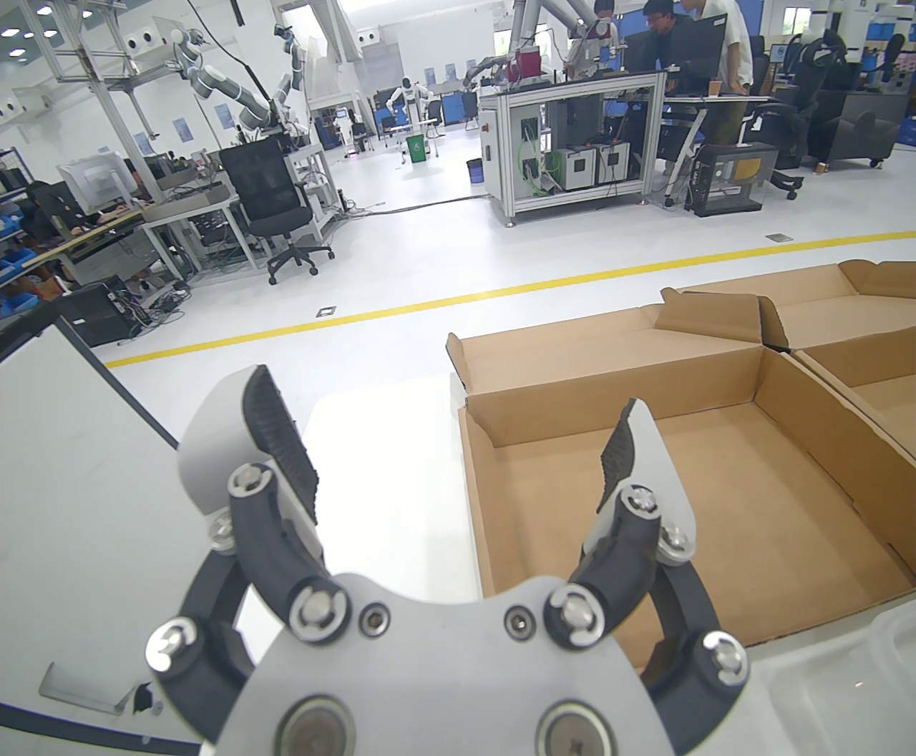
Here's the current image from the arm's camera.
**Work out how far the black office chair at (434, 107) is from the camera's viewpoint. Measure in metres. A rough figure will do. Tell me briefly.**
Measured from the camera, the black office chair at (434, 107) is 5.67 meters away.

